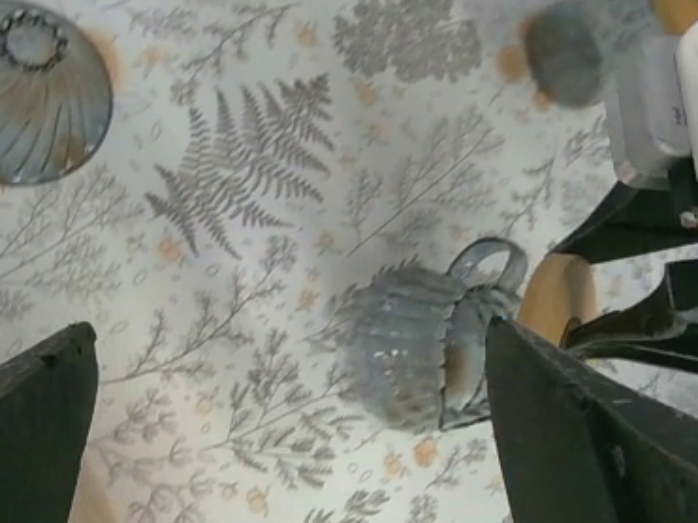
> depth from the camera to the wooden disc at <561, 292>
35 centimeters
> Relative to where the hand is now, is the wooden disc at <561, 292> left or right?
right
